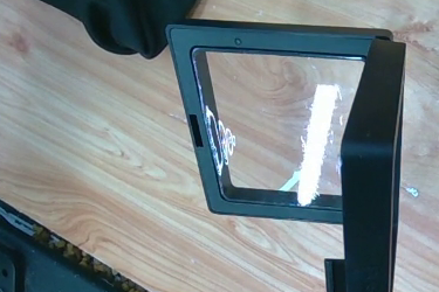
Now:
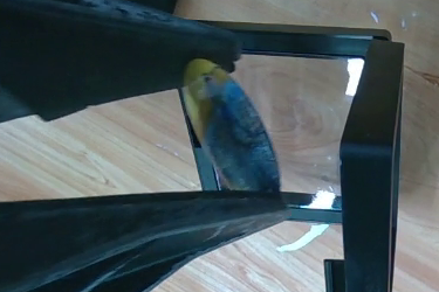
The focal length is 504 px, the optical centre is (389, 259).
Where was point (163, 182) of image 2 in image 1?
[173, 149]
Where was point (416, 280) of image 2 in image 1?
hidden
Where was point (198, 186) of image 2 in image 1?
hidden
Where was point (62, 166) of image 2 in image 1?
[85, 144]
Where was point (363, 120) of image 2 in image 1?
on the gripper
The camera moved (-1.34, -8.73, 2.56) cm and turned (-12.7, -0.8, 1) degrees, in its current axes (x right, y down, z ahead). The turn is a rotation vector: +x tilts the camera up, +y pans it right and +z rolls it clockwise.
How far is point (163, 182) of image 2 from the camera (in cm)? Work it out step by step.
Match in image 1: (173, 149)
Lens distortion: small
With the camera's turn undone = (173, 149) rotated by (12.7, 0.8, -1) degrees = (162, 29)
Disparity in y = 29 - 182 = -153 px
Pixels from centre = 29 - 259 = -230 px
Depth = (focal length * move down - pixels from centre * move ahead) / disparity = (504 * (-8.73) - (-230) * 2.56) / (-153) = (-4399.92 - (-588.8)) / (-153) = -3811.12 / (-153) = 24.9 cm
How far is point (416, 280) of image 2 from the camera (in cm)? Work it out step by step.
Match in image 1: hidden, so can't triangulate
Estimated depth ≈ 21.4 cm
